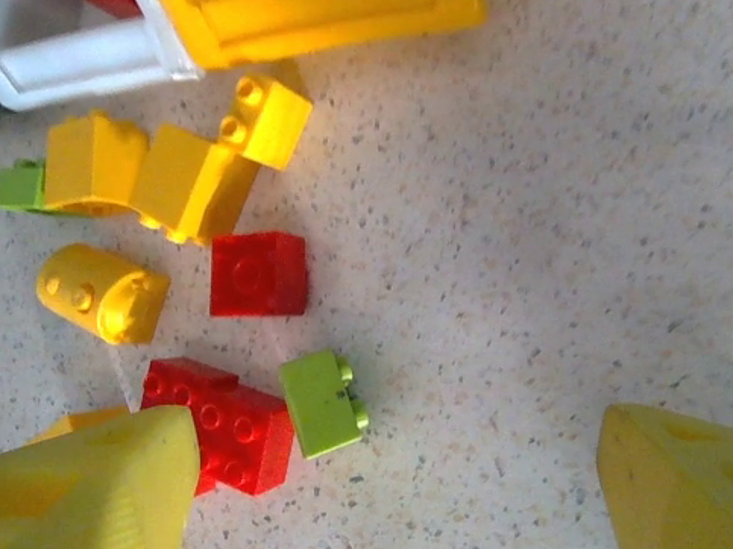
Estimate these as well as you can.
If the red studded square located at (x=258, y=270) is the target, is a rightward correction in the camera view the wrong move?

Yes.

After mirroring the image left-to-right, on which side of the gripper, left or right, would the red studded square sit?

Right.

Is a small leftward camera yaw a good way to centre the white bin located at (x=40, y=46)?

Yes.

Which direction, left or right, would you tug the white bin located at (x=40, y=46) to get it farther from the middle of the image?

Left.

